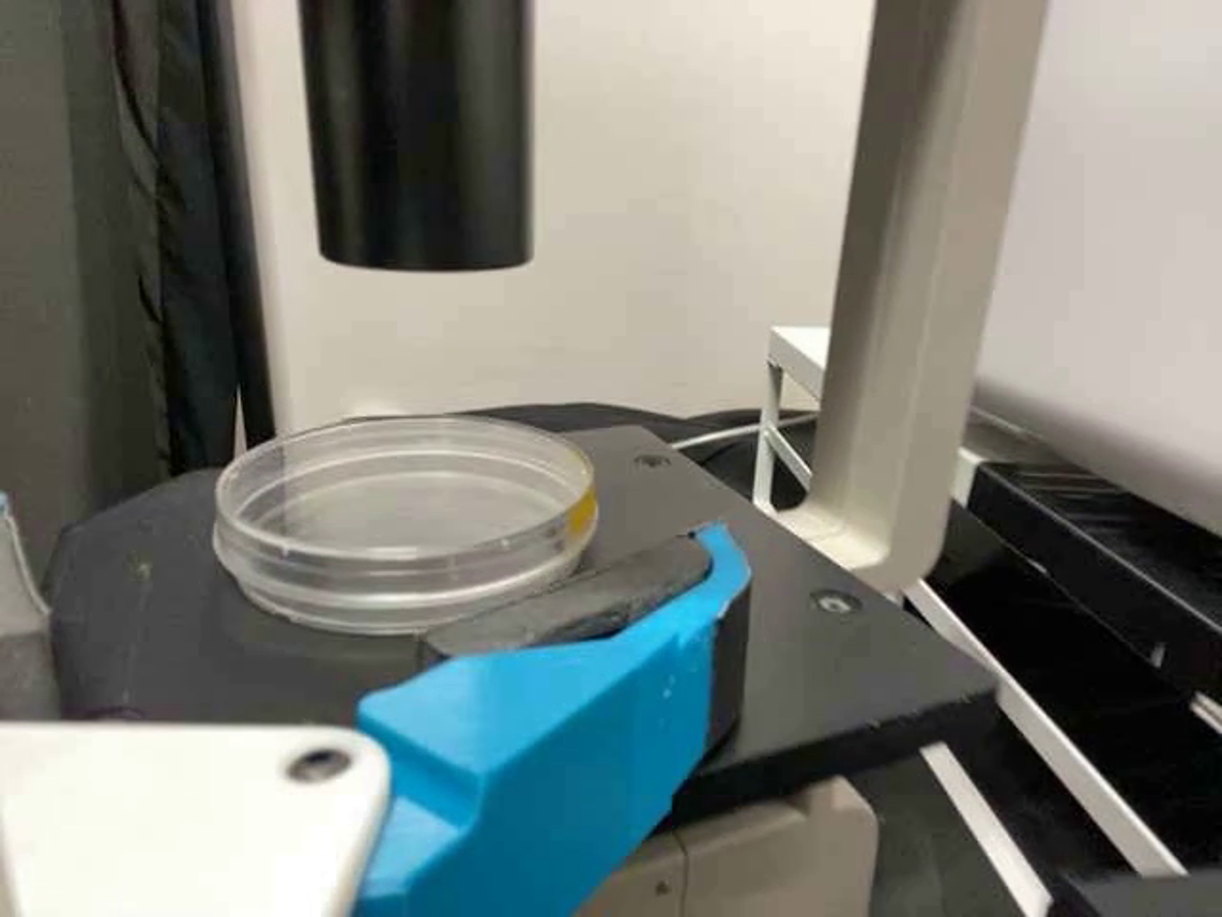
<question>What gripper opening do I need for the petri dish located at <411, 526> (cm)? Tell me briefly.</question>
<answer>The petri dish located at <411, 526> has a width of 9.0cm.</answer>
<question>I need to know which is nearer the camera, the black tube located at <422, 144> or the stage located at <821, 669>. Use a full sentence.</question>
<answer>Of the two, the black tube located at <422, 144> and the stage located at <821, 669>, the one nearest the camera is the black tube.</answer>
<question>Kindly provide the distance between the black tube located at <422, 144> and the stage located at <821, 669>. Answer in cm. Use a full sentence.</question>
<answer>The black tube located at <422, 144> and the stage located at <821, 669> sit about 13.2cm from each other.</answer>
